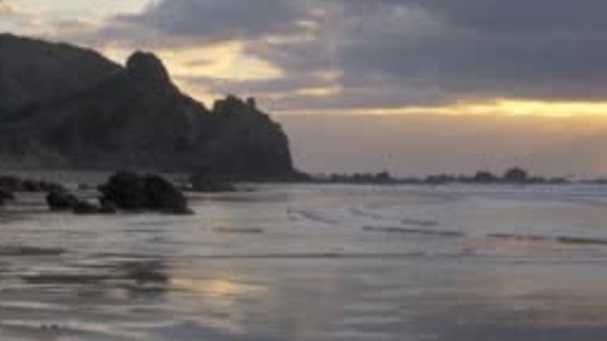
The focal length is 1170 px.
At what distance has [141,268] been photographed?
21.0 metres

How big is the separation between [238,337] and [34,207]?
36.1m

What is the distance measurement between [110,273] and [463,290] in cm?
611

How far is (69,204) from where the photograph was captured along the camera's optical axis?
44815 mm

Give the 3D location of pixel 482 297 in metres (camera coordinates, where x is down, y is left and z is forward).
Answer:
(1.83, -2.58, 16.76)

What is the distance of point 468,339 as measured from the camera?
41.4 feet

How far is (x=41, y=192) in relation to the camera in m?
63.4

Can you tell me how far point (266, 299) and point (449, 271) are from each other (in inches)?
230

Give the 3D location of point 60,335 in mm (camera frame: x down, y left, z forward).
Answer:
(1758, 2586, 12519)

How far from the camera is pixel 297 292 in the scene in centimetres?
1743

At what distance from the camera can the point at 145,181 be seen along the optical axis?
1837 inches

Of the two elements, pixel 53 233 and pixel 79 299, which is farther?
pixel 53 233

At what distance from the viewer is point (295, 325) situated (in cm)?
1371

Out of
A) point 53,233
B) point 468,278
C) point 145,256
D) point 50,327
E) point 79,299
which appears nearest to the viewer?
point 50,327

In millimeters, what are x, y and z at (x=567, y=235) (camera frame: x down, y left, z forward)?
(1872, -7577, 33253)

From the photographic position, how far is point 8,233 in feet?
101

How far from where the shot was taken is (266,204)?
58135mm

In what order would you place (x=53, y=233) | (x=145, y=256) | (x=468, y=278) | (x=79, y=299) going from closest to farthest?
1. (x=79, y=299)
2. (x=468, y=278)
3. (x=145, y=256)
4. (x=53, y=233)

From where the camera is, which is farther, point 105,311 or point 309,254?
point 309,254

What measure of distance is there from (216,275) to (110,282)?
230 cm

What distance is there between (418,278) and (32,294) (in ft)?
22.2

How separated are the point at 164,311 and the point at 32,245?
12.3 meters

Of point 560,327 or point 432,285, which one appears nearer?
point 560,327
